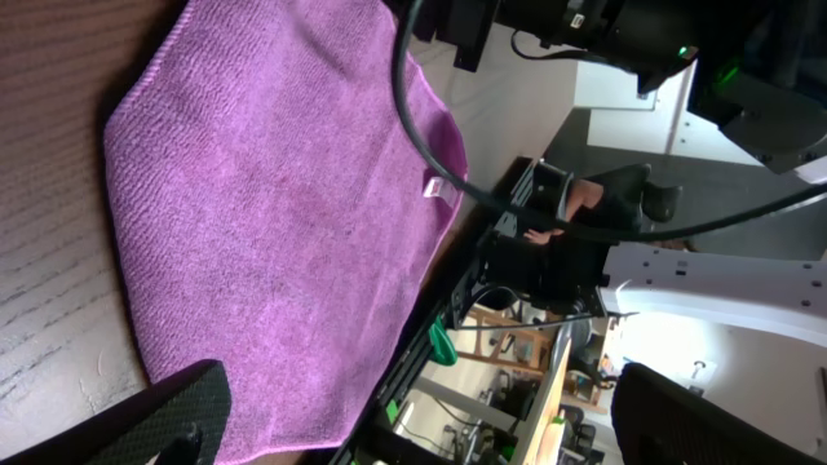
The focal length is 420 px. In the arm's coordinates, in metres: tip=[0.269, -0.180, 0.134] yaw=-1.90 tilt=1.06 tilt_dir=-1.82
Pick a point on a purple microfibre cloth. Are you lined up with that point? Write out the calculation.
Purple microfibre cloth: pixel (279, 226)
Where the gripper would land if lowered vertically: (84, 247)
Gap right in the picture ≈ 0.097 m
Gap up in the picture ≈ -0.023 m (measured parallel to the ground, though from here the point appears above the landing spot)
Picture right, in the arm's axes = (cos(yaw), sin(yaw)) = (cos(-1.90), sin(-1.90)) = (-0.323, -0.946)
Picture up, in the arm's axes = (-sin(yaw), cos(yaw)) = (0.946, -0.323)
Move = gap right × picture right + gap up × picture up = 0.097 × (-0.323, -0.946) + (-0.023) × (0.946, -0.323) = (-0.053, -0.084) m
Goal = tip + move = (0.269, -0.180) + (-0.053, -0.084) = (0.216, -0.264) m
Length of the move = √((-0.053)² + (-0.084)²) = 0.099 m
Lined up (within 0.02 m)? 0.099 ≥ 0.02, so no
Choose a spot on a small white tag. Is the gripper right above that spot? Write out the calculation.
Small white tag: pixel (441, 189)
Where the gripper would land if lowered vertically: (84, 247)
Gap right in the picture ≈ 0.292 m
Gap up in the picture ≈ -0.046 m (measured parallel to the ground, though from here the point appears above the landing spot)
Picture right, in the arm's axes = (cos(yaw), sin(yaw)) = (cos(-1.90), sin(-1.90)) = (-0.323, -0.946)
Picture up, in the arm's axes = (-sin(yaw), cos(yaw)) = (0.946, -0.323)
Move = gap right × picture right + gap up × picture up = 0.292 × (-0.323, -0.946) + (-0.046) × (0.946, -0.323) = (-0.138, -0.261) m
Goal = tip + move = (0.269, -0.180) + (-0.138, -0.261) = (0.131, -0.441) m
Length of the move = √((-0.138)² + (-0.261)²) = 0.295 m
Lined up (within 0.02 m)? 0.295 ≥ 0.02, so no
